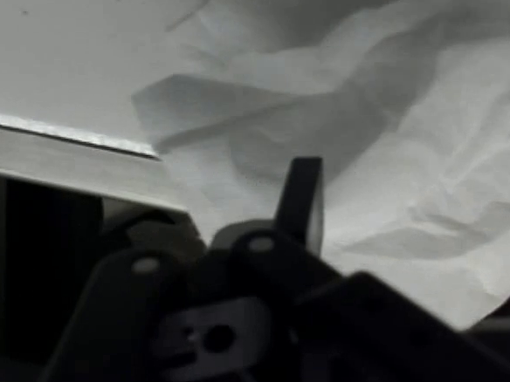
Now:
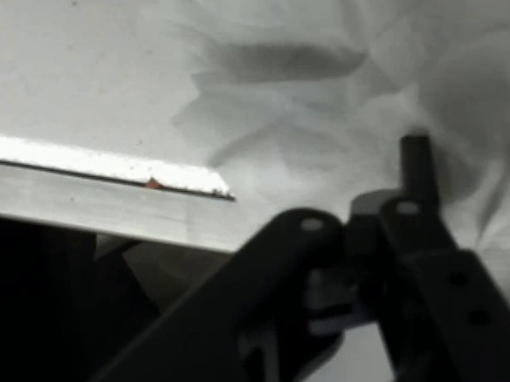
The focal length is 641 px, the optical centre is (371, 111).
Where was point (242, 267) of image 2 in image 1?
on the gripper
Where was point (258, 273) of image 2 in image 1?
on the gripper
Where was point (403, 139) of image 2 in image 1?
moved
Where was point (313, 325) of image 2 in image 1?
on the gripper
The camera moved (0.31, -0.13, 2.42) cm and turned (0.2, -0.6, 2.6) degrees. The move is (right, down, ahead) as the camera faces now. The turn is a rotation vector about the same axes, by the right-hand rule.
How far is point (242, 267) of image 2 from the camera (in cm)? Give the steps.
Match in image 1: it moves with the camera, so can't triangulate
Depth by eye ≈ 10.7 cm
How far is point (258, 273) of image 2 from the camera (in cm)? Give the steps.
Match in image 1: it moves with the camera, so can't triangulate
Depth by eye ≈ 10.4 cm
